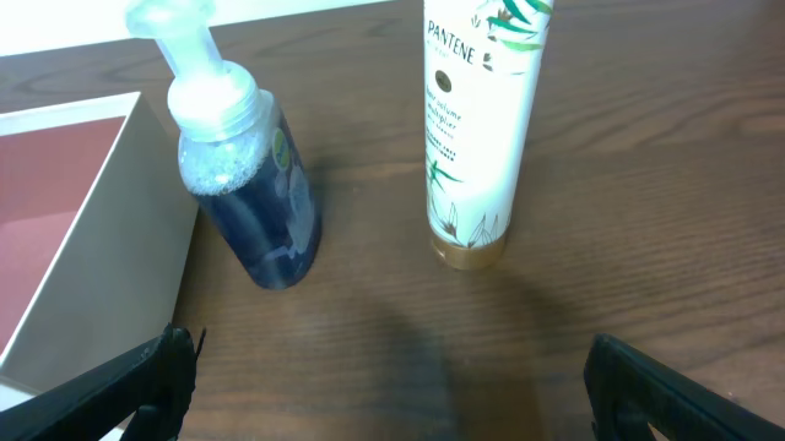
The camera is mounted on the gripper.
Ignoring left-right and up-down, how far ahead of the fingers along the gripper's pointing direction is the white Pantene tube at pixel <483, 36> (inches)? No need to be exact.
3 inches.
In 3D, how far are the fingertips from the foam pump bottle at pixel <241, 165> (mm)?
133 millimetres.
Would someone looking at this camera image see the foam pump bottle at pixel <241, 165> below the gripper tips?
No.
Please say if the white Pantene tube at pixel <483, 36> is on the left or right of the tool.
Right.
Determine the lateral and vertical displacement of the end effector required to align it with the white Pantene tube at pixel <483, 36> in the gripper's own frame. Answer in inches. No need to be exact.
1 inch to the right and 3 inches up.
